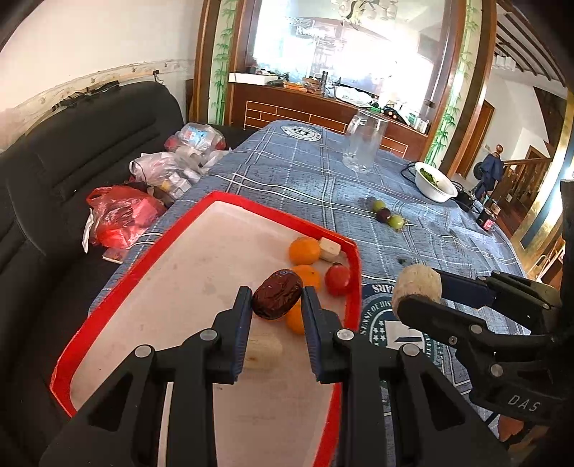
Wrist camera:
Looking at the red-rimmed white plastic tray and the red tomato, the camera sits closer to the red-rimmed white plastic tray.
The breadth of the dark brown date is about 2.0 cm.
The camera is separated from the dark brown date by 11.0 cm.
The estimate for the length of the dark brown date is 3.0 cm.
Straight-line distance, the dark brown date located at (278,294) to the red tomato located at (337,276): 12.7 cm.
